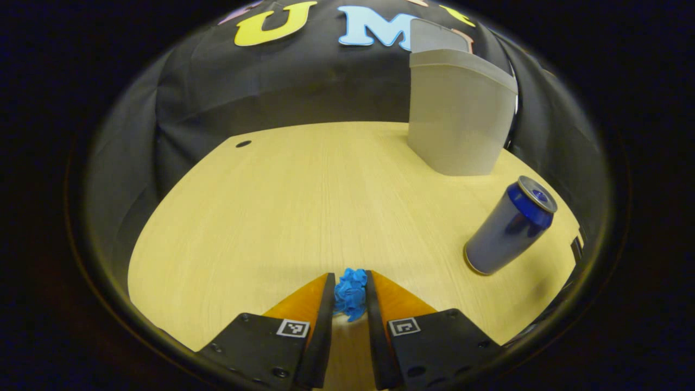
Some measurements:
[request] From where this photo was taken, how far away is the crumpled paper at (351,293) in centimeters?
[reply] Approx. 11.9cm.
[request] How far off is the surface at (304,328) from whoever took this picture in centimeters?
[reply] Approx. 6.1cm.
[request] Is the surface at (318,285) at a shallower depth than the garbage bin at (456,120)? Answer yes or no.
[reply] Yes.
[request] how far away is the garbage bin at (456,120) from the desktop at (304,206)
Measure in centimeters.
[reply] Approx. 32.1cm.
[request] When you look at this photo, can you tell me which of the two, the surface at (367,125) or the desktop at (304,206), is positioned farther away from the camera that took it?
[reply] The surface at (367,125).
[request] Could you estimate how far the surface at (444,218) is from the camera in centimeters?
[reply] Approx. 22.7cm.
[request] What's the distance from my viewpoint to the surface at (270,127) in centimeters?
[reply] Approx. 64.6cm.
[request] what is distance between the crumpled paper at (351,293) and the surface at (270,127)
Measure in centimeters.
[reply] Approx. 76.7cm.
